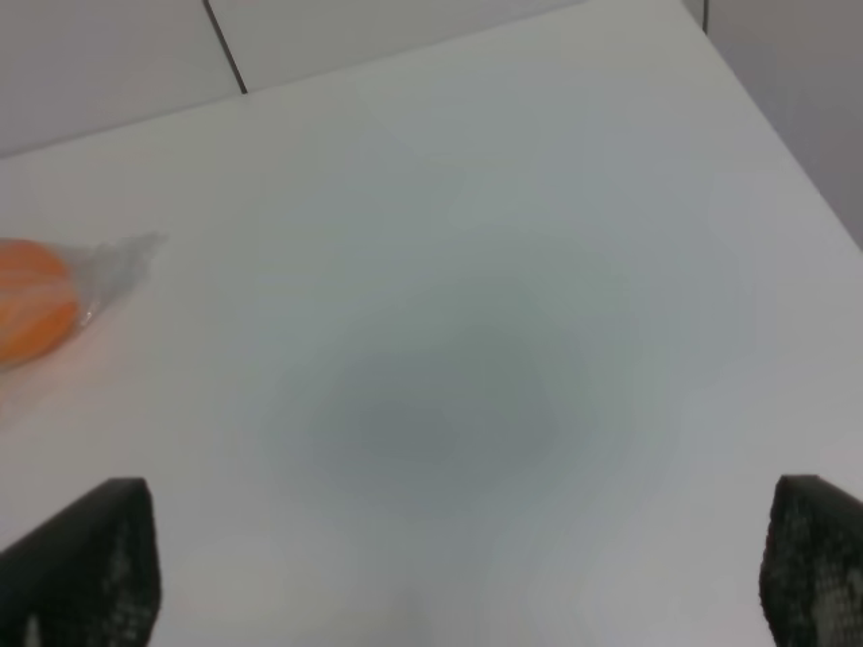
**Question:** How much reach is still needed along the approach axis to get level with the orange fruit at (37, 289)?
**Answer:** About 35.9 centimetres.

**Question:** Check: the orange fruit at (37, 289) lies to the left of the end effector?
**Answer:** Yes.

